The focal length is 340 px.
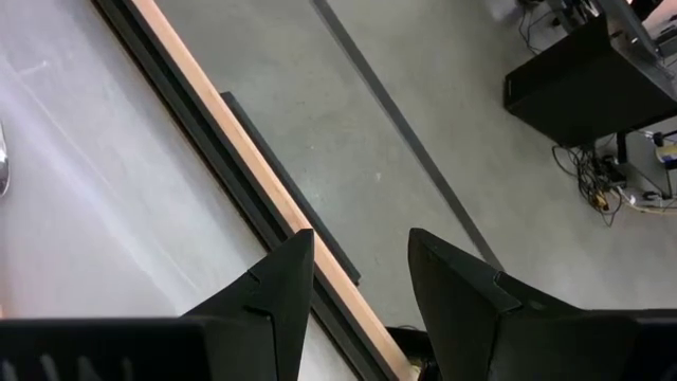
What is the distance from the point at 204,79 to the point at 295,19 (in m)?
1.41

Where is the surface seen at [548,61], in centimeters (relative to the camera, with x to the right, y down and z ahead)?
(114.8, -68.0, 185.0)

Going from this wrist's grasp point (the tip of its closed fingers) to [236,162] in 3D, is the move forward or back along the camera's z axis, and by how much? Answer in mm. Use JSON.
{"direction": "forward", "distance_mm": 142}

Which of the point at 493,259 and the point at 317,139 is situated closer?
the point at 317,139

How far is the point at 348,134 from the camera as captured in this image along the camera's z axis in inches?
56.50

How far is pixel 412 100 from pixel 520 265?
967 millimetres

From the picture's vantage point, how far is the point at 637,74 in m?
1.63

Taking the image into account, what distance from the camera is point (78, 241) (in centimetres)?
20.3

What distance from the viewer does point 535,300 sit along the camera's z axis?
2.48 inches

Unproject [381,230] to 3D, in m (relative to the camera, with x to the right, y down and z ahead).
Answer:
(0.177, 0.165, 1.354)

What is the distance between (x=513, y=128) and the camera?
201.8cm

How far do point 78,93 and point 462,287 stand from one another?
266 millimetres

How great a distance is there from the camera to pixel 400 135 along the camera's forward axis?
1.57 m

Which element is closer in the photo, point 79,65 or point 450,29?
point 79,65

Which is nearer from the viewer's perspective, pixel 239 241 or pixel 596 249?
pixel 239 241

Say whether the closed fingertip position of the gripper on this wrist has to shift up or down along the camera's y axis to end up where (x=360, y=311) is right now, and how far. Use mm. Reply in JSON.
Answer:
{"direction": "down", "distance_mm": 76}

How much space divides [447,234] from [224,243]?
1.41 meters

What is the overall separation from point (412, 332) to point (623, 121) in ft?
7.49

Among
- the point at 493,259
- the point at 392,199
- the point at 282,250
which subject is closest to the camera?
the point at 282,250

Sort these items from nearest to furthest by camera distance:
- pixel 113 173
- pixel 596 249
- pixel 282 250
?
pixel 282 250 → pixel 113 173 → pixel 596 249

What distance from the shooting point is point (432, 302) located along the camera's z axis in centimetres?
8.7

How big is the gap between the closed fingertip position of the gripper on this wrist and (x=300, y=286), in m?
0.03

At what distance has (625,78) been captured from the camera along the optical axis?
65.48 inches

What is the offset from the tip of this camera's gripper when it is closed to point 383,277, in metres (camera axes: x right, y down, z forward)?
(0.166, 0.317, 1.182)

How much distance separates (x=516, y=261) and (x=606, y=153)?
1371 mm

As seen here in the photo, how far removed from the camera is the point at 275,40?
1.42 metres

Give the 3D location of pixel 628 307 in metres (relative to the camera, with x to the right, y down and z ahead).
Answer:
(1.713, 0.699, 2.001)
